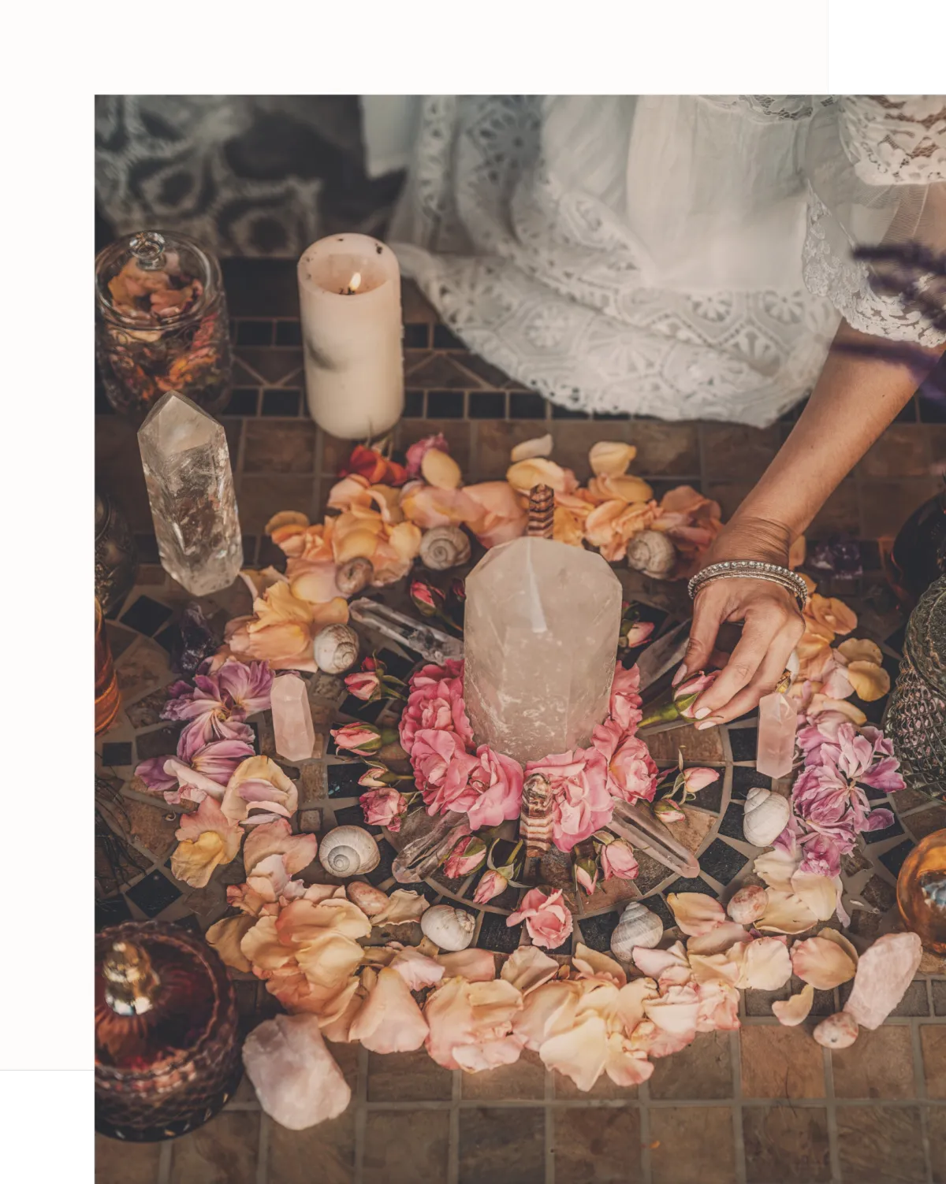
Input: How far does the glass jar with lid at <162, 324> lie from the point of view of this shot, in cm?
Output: 137.0 cm
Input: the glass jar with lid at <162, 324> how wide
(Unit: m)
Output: 0.087 m
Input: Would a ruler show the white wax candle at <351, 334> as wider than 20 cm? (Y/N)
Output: N
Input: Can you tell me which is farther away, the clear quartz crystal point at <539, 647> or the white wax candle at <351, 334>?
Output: The white wax candle
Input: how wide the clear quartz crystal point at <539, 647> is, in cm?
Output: 8.4 cm
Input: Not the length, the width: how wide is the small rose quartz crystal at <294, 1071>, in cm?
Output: 4.7 cm
